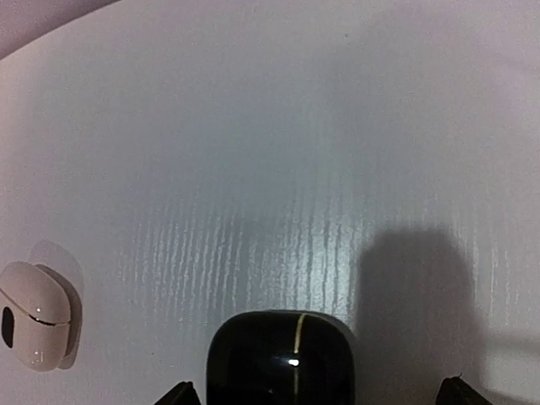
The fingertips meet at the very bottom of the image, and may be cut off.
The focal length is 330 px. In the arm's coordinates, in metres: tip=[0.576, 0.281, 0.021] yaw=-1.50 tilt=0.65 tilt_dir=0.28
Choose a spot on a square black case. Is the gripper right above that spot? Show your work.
Square black case: at (280, 383)
Going straight down, the gripper lands at: (318, 402)
Gap right in the image ≈ -0.007 m
Gap up in the image ≈ 0.010 m
Image right, in the arm's axes = (cos(yaw), sin(yaw)) = (cos(-1.50), sin(-1.50)) = (0.071, -0.997)
Image up, in the arm's axes = (-sin(yaw), cos(yaw)) = (0.997, 0.071)
Move = gap right × image right + gap up × image up = -0.007 × (0.071, -0.997) + 0.010 × (0.997, 0.071) = (0.009, 0.008) m
Target = tip + move = (0.576, 0.281) + (0.009, 0.008) = (0.585, 0.289) m
Distance to move = √(0.009² + 0.008²) = 0.012 m
Lined up (within 0.02 m)? 0.012 < 0.02, so yes
